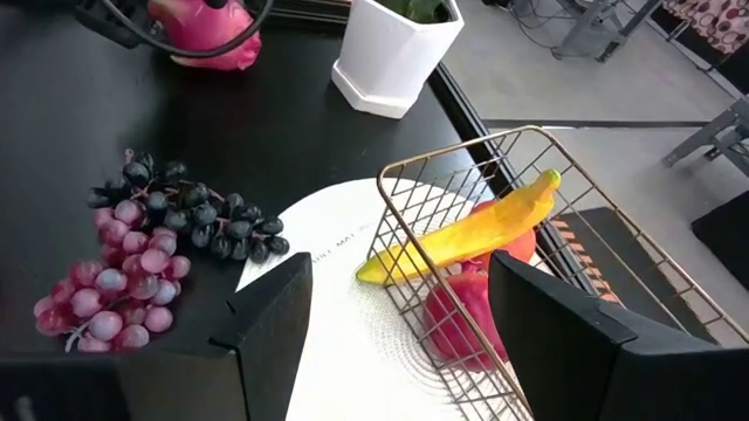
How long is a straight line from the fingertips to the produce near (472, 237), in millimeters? about 237 millimeters
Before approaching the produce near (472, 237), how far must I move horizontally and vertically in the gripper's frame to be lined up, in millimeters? right by 76 millimeters, down by 87 millimeters
